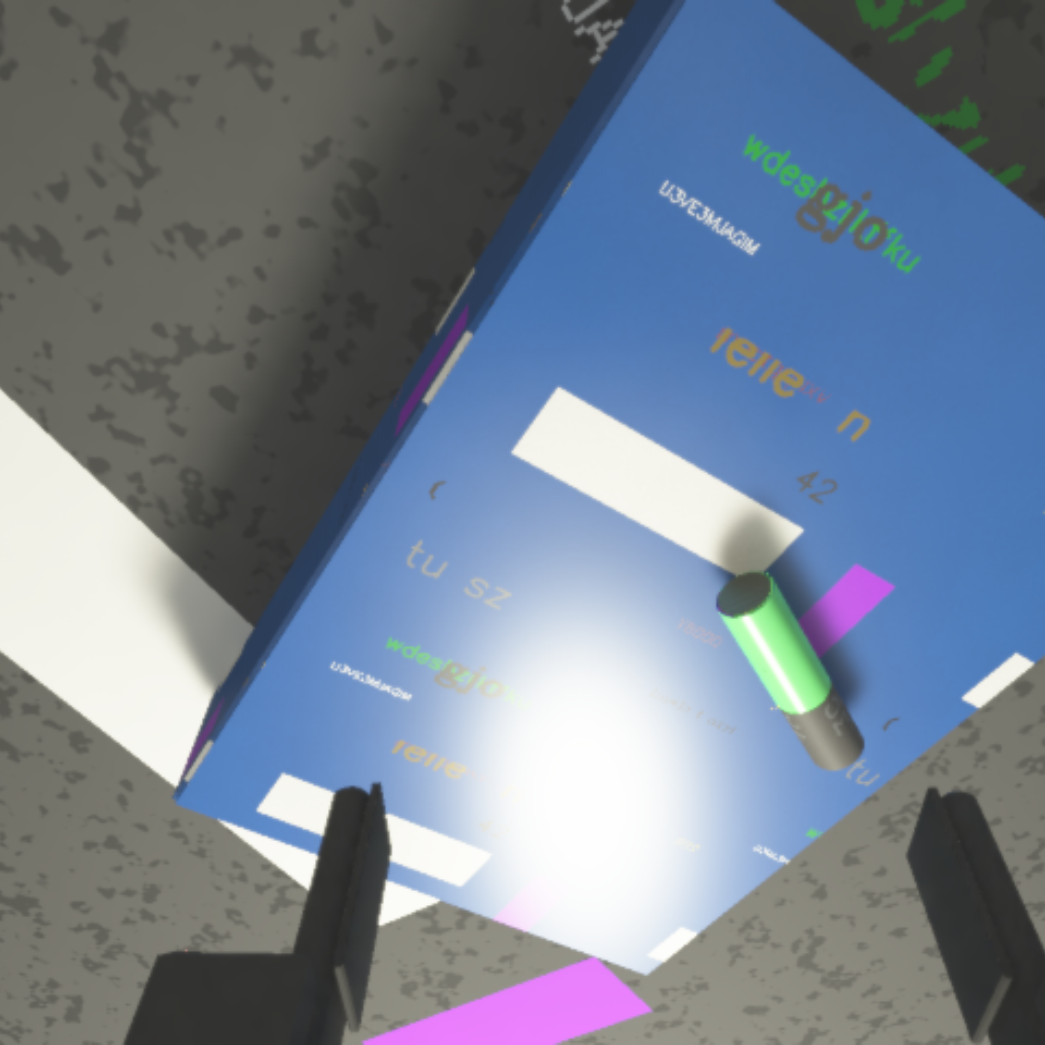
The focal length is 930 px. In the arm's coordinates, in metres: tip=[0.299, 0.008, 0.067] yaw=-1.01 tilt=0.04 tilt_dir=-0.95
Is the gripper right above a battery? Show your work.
Battery: pixel (789, 669)
Where the gripper would land: (614, 572)
Gap right in the picture ≈ 0.029 m
Gap up in the picture ≈ -0.014 m
Picture right, in the arm's axes = (cos(yaw), sin(yaw)) = (cos(-1.01), sin(-1.01)) = (0.532, -0.847)
Picture up, in the arm's axes = (-sin(yaw), cos(yaw)) = (0.847, 0.532)
Move = gap right * picture right + gap up * picture up = 0.029 * (0.532, -0.847) + (-0.014) * (0.847, 0.532) = (0.004, -0.032) m
Goal = tip + move = (0.299, 0.008) + (0.004, -0.032) = (0.303, -0.024) m
Length of the move = sqrt(0.004^2 + (-0.032)^2) = 0.032 m
Lined up (within 0.02 m)? 0.032 >= 0.02, so no
